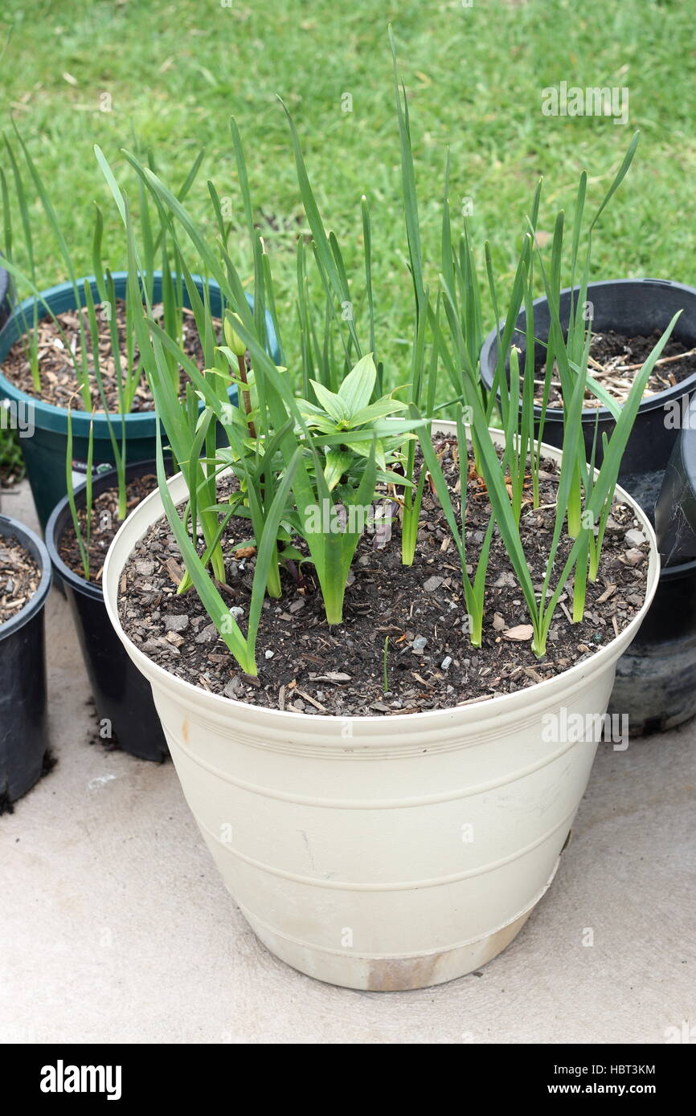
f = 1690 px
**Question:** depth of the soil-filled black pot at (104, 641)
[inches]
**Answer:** Roughly 59.5 in

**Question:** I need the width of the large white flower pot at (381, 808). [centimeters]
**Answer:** Roughly 40.8 cm

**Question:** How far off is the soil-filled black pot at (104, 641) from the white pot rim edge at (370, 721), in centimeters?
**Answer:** Roughly 46.8 cm

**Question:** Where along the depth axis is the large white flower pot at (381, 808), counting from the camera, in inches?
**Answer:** Roughly 46.0 in

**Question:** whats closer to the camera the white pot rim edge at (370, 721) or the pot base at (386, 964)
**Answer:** The white pot rim edge

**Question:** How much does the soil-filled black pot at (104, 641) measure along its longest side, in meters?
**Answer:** Roughly 0.249 m

